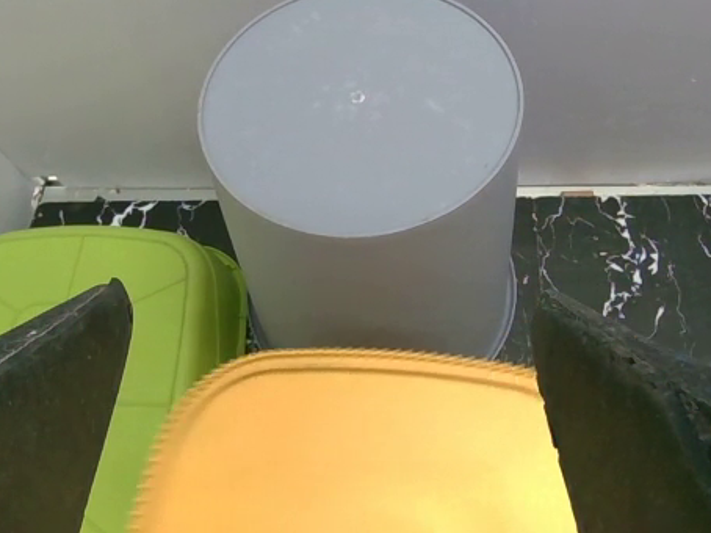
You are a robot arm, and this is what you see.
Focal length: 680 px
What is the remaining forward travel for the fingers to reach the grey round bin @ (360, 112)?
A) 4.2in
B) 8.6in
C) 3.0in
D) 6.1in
B
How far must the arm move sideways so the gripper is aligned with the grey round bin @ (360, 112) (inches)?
Right 0.6in.
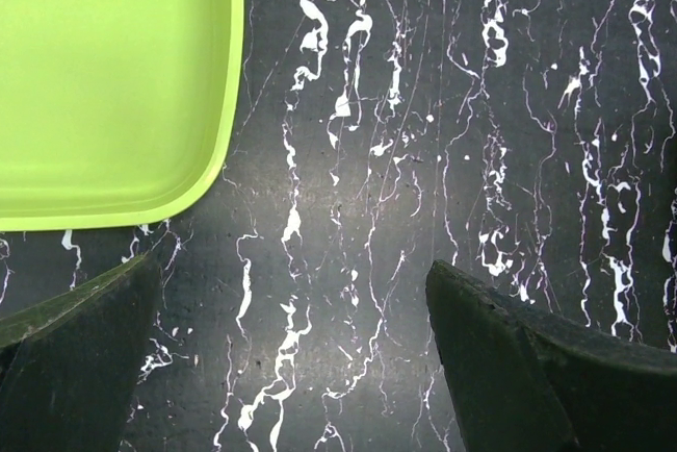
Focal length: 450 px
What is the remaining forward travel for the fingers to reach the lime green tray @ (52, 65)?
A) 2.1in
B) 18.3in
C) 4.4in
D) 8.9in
D
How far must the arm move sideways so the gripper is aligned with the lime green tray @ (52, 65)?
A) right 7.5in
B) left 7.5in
B
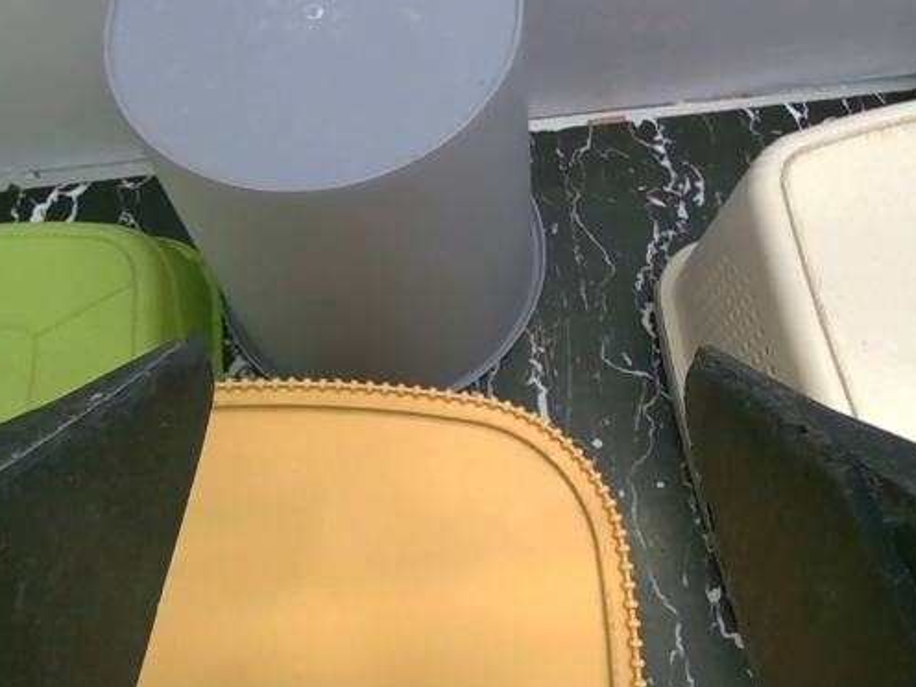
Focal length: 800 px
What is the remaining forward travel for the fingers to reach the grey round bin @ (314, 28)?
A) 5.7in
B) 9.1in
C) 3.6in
B
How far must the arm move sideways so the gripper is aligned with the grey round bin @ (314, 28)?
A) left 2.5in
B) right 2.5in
A
